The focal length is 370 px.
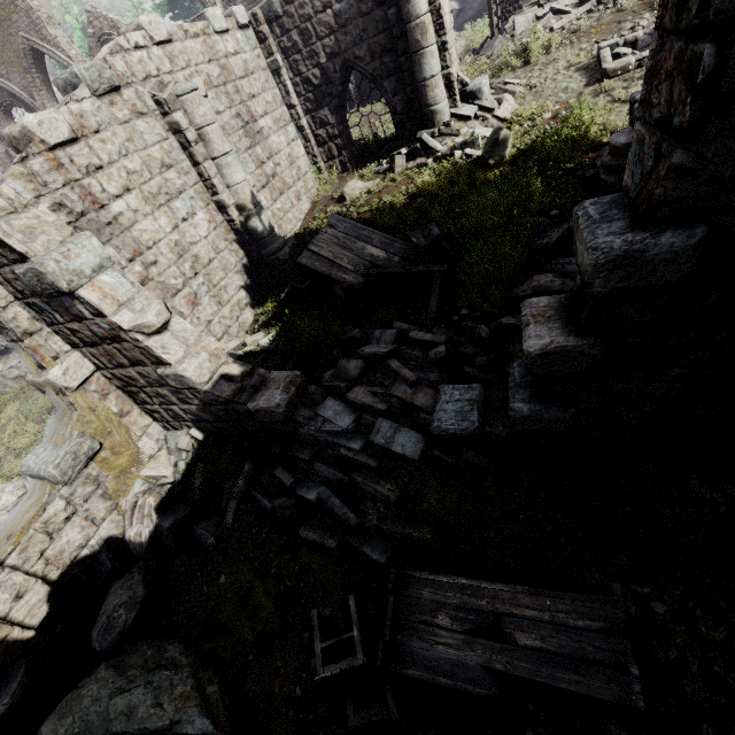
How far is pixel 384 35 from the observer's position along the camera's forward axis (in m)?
9.80

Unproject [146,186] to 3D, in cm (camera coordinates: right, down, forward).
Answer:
(-434, -355, 721)

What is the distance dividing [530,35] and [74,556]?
18522mm

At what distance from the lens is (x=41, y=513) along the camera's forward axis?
18.1ft

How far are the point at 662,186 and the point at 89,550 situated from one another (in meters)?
8.47

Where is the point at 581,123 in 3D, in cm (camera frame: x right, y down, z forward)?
(460, -524, 789)

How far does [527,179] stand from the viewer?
7590mm

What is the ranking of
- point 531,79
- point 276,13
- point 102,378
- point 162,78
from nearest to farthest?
point 102,378 < point 162,78 < point 276,13 < point 531,79

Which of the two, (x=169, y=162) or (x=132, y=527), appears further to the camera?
(x=169, y=162)

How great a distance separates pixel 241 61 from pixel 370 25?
3546 mm

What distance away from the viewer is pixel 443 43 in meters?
9.41

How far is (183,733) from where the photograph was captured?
13.8 feet

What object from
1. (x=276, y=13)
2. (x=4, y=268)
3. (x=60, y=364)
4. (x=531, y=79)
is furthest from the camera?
(x=531, y=79)

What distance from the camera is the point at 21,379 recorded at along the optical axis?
1335 cm

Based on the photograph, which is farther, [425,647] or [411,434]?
[411,434]

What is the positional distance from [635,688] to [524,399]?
8.06 feet

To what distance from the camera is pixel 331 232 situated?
341 inches

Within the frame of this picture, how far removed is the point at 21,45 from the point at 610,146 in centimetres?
2669

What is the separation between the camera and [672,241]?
242cm

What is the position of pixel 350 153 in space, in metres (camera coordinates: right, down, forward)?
(-0.56, -7.15, 12.27)

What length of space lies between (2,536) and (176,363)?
11.5 ft

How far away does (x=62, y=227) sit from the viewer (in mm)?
4961
